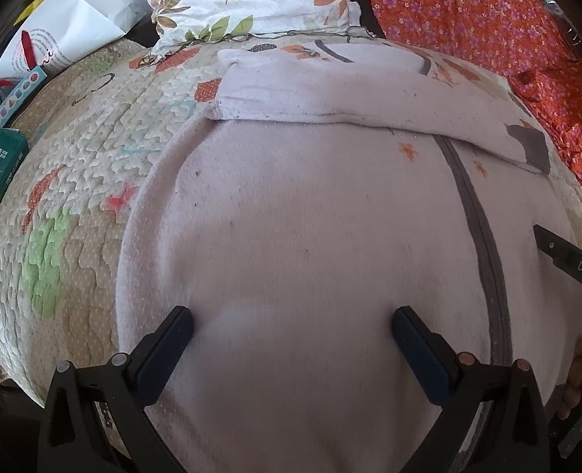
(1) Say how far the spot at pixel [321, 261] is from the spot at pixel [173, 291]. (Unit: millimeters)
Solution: The distance is about 77 millimeters.
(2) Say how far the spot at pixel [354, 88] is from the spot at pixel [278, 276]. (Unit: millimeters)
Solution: The distance is about 177 millimeters.
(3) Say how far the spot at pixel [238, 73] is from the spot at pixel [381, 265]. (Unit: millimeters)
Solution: The distance is about 211 millimeters.
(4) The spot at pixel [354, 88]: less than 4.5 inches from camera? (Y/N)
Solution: N.
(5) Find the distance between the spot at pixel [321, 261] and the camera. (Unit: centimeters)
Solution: Roughly 12 centimeters from the viewpoint.
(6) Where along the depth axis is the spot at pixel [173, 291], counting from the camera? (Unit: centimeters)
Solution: It's about 11 centimeters away.
